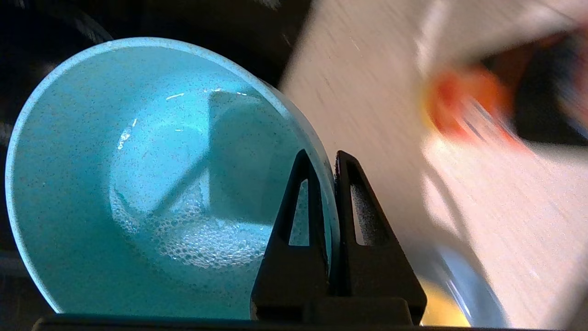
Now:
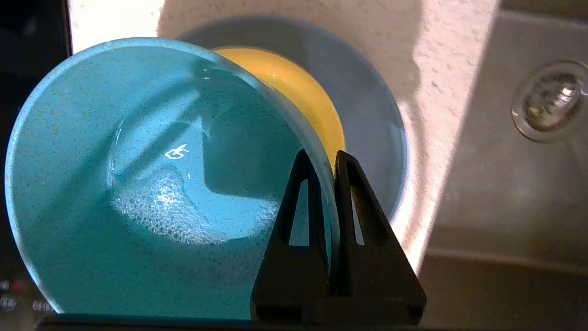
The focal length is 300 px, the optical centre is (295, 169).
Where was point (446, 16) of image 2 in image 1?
[566, 251]
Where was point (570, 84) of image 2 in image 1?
out of view
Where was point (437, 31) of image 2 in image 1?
[557, 260]
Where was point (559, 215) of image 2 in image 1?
out of view
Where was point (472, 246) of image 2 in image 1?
out of view
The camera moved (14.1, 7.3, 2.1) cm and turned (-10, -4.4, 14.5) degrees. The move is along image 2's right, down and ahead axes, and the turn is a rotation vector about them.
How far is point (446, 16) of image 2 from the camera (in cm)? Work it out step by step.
Same point in image 1: (566, 251)
Lens distortion: small
Corrected for the turn = (566, 251) rotated by (10, 4.4, -14.5) degrees = (613, 124)
Disparity in x = 613 - 446 = 167 px
Pixels from centre = 613 - 295 = 318 px
Depth = (focal length * move right - pixels from centre * move ahead) / disparity = (300 * 14.1 - 318 * 2.1) / 167 = (4230 - 667.8) / 167 = 3562.2 / 167 = 21.3 cm
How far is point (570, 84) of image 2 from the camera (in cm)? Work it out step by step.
Same point in image 1: out of view, so can't triangulate
Depth ≈ 43.7 cm
